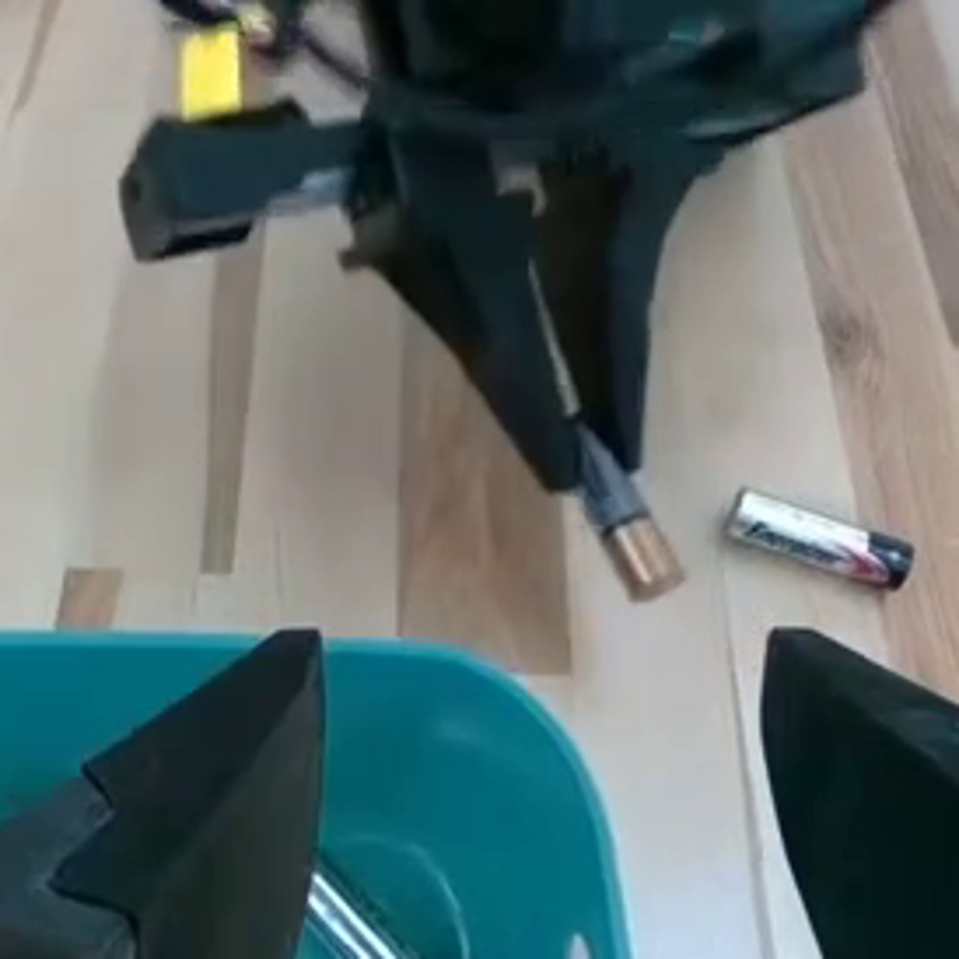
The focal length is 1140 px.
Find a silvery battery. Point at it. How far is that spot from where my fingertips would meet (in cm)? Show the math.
Where the fingertips would meet: at (545, 680), depth ≈ 10.9 cm
Silvery battery: at (824, 540), depth ≈ 31.0 cm
Ahead = object depth − fingertip depth = 31.0 − 10.9 = 20.1 cm
Right of the fingertips ≈ 9.6 cm
Down from the fingertips ≈ -0.4 cm
Straight-line distance = √(ahead² + right² + down²) = √(20.1² + 9.6² + (-0.4)²) = 22.3 cm
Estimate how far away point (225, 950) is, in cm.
7.6
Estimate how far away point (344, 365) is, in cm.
34.1
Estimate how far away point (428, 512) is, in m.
0.317
